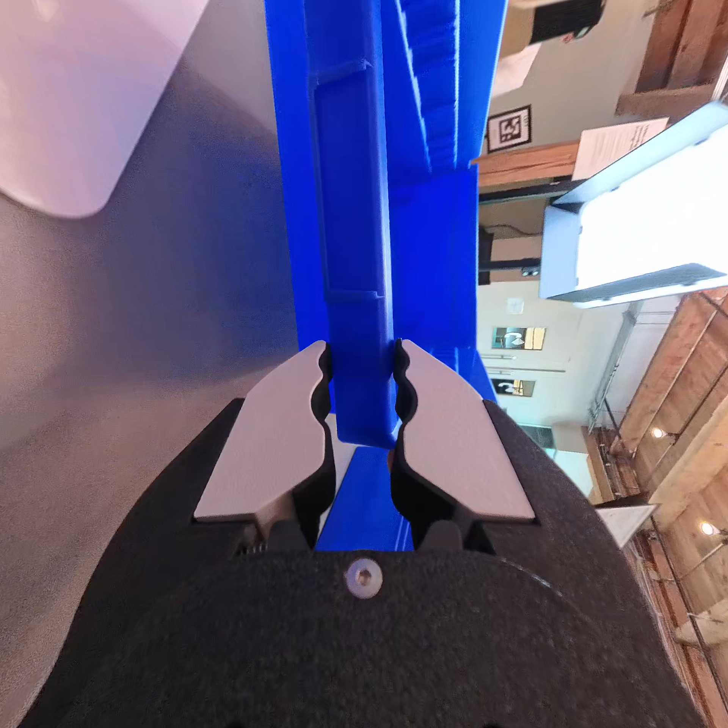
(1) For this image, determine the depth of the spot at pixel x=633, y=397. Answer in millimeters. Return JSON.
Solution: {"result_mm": 4701}
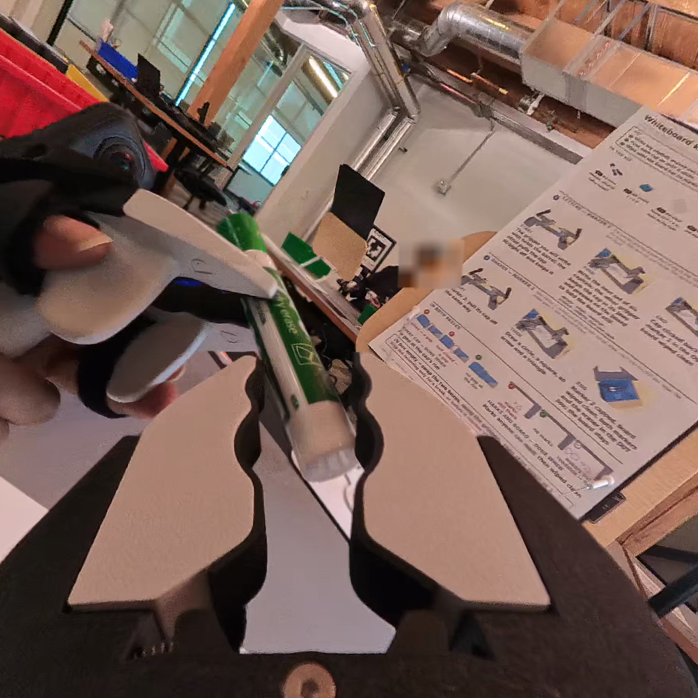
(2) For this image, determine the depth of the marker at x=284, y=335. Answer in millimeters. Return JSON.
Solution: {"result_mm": 142}
